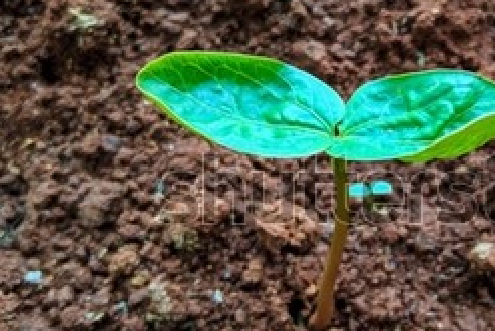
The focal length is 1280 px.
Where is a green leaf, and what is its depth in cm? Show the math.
Location: (245, 103)
Endpoints: (139, 75), (335, 125)
Size in pixels = sqrt((335 - 139)**2 + (125 - 75)**2) = 202 px
True size ~ 3.7 cm
Distance from the camera = focal length * true size / size in pixels = 1280 * 3.7 / 202 = 23.4 cm
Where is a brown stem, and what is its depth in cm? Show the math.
Location: (333, 249)
Endpoints: (321, 329), (343, 159)
Size in pixels = sqrt((343 - 321)**2 + (329 - 159)**2) = 171 px
True size ~ 3.6 cm
Distance from the camera = focal length * true size / size in pixels = 1280 * 3.6 / 171 = 26.9 cm
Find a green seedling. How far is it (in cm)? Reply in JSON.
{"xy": [325, 121], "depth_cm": 24.1}
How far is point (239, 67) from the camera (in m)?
0.24
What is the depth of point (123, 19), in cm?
29.5
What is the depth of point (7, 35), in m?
0.29
